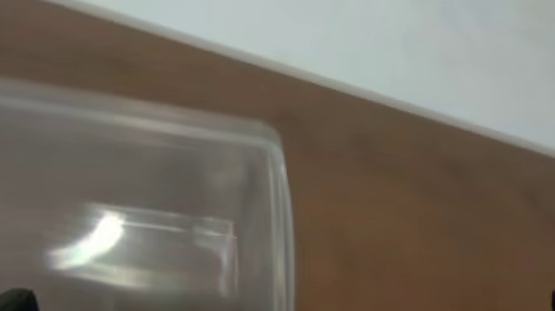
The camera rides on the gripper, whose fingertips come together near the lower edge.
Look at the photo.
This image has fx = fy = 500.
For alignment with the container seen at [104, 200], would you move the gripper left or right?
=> Left.
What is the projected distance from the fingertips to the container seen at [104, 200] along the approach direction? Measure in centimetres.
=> 27.5 centimetres.
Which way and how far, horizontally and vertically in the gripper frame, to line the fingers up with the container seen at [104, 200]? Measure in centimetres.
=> 17.5 centimetres left, 16.2 centimetres down.
